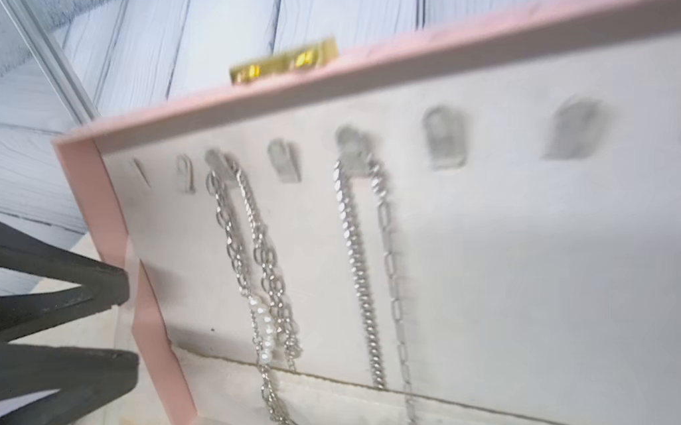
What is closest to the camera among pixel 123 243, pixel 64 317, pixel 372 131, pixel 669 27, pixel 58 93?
pixel 669 27

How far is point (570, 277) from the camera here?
0.437 ft

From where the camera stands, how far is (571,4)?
10.4 centimetres

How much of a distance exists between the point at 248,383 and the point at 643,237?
0.528 ft

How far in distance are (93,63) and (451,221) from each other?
2.182 ft

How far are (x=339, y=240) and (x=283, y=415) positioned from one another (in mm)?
105

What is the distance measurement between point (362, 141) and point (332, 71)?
0.069 ft

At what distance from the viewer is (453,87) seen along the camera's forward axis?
4.70 inches

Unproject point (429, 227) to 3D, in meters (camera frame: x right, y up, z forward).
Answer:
(0.023, -0.005, 0.140)

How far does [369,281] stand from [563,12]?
8.5cm

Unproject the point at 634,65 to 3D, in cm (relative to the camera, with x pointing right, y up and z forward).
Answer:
(5.4, 2.6, 10.8)

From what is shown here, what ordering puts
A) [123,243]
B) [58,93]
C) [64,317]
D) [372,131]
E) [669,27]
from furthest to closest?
[58,93]
[123,243]
[64,317]
[372,131]
[669,27]

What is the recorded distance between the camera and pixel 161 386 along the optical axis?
0.739 feet

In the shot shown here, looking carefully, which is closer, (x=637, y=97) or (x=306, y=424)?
(x=637, y=97)

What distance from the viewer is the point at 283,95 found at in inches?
5.30

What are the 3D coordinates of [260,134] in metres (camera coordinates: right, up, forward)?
(-0.027, 0.023, 0.144)

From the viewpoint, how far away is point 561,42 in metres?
0.11

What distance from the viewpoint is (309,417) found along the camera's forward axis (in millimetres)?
203

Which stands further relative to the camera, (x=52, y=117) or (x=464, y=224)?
(x=52, y=117)

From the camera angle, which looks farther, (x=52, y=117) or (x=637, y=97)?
(x=52, y=117)

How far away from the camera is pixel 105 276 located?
0.538ft

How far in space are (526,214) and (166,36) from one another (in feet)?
1.79

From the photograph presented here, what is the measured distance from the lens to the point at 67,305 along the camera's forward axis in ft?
0.53
